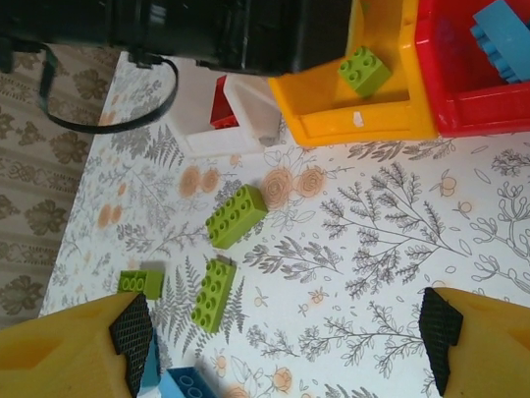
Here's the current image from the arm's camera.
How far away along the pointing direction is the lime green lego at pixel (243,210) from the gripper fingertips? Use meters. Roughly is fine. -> 0.24 m or so.
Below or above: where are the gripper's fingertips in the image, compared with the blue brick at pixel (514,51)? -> In the image, the gripper's fingertips are below the blue brick at pixel (514,51).
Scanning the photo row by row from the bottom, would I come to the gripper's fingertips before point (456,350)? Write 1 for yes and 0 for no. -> 0.
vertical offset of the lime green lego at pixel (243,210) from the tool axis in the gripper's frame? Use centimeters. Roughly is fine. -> The up/down offset of the lime green lego at pixel (243,210) from the tool axis, in the tool frame, is 12 cm down.
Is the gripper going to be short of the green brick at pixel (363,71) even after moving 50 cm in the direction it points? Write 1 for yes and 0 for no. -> 0
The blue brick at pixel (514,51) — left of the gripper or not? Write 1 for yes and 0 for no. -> 0
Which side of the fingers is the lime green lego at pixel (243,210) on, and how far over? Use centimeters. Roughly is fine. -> 3 cm to the left to line up with the lime green lego at pixel (243,210).
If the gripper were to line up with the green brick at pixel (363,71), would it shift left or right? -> Right for the green brick at pixel (363,71).
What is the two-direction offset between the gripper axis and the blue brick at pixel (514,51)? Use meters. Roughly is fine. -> To center the blue brick at pixel (514,51) on the tool axis, the gripper moves 0.14 m to the right and 0.04 m up.
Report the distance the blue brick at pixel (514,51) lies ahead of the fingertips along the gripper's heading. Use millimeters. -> Roughly 162 mm ahead of the tips.
